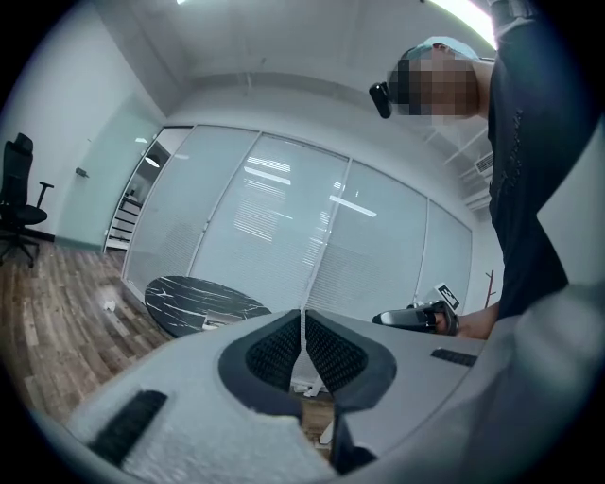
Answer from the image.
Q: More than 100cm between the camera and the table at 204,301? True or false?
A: False
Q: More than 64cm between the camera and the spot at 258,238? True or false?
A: True
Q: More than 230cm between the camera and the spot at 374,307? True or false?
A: False
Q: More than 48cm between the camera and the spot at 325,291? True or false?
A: True
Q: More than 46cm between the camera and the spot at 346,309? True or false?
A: True
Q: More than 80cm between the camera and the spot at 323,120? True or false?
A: True
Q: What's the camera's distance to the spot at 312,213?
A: Maybe 130.9cm.
